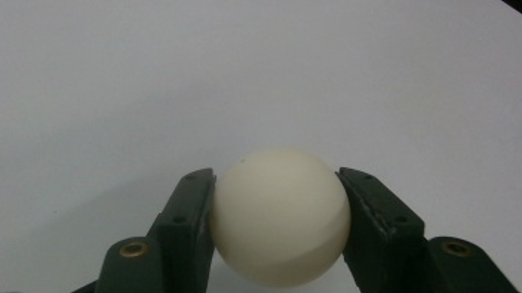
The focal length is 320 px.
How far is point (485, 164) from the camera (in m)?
0.208
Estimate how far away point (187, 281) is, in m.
0.076
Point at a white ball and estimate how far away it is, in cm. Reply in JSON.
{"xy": [281, 204], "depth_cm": 6.9}
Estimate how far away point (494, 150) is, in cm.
21.8
